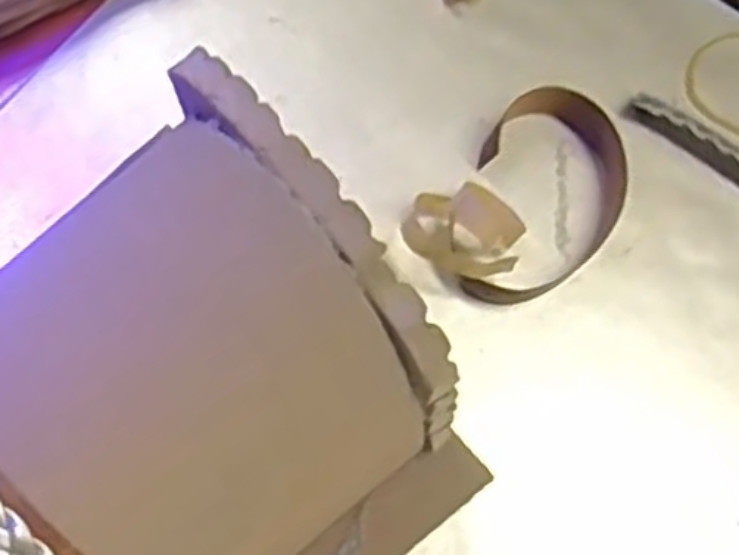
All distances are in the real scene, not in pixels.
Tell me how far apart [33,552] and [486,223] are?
0.619ft

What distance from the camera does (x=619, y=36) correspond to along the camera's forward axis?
0.368 meters

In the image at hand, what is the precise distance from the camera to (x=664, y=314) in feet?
1.124

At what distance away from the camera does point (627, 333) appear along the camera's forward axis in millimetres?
340

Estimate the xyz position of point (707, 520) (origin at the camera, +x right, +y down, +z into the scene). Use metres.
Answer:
(0.113, 0.082, 0.324)

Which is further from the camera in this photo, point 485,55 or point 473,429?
point 485,55

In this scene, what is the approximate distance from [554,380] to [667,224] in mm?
70

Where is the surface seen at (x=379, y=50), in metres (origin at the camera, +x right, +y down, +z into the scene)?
(0.003, -0.084, 0.363)

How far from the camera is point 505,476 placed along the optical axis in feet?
1.063

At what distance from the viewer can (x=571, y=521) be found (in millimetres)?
321

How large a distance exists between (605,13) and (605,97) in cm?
3.4

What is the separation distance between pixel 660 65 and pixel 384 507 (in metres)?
0.193

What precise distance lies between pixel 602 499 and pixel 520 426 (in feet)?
0.120

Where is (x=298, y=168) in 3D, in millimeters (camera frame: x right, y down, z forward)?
(-17, -26, 226)

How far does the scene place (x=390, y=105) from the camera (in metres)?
0.357

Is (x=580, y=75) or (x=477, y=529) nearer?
(x=477, y=529)

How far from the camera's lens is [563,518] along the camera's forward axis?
0.322 metres

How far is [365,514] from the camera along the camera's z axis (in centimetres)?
30.4

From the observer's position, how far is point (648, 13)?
14.64 inches

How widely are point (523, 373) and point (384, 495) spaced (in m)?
0.067
